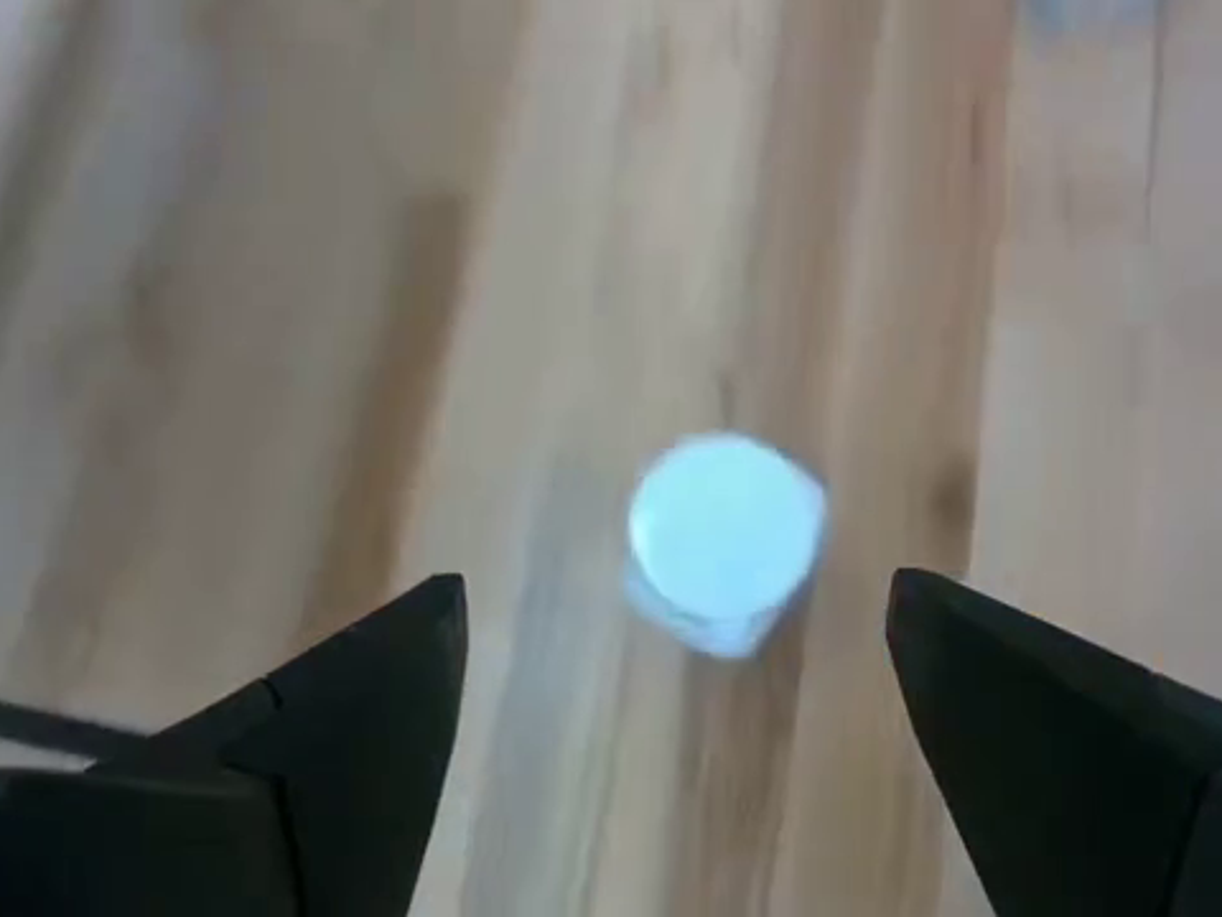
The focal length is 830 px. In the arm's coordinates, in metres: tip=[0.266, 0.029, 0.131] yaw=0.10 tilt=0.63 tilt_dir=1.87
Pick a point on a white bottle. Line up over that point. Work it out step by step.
White bottle: at (726, 518)
Where the gripper would land: (697, 644)
Offset right in the image ≈ 0.007 m
Offset up in the image ≈ 0.024 m
Image right, in the arm's axes = (cos(yaw), sin(yaw)) = (cos(0.10), sin(0.10)) = (0.995, 0.100)
Image up, in the arm's axes = (-sin(yaw), cos(yaw)) = (-0.100, 0.995)
Move = offset right * image right + offset up * image up = 0.007 * (0.995, 0.100) + 0.024 * (-0.100, 0.995) = (0.005, 0.025) m
New position = tip + move = (0.266, 0.029) + (0.005, 0.025) = (0.271, 0.054) m
Distance to move = sqrt(0.005^2 + 0.025^2) = 0.025 m
Lined up before moving (within 0.02 m)? 0.025 >= 0.02, so no
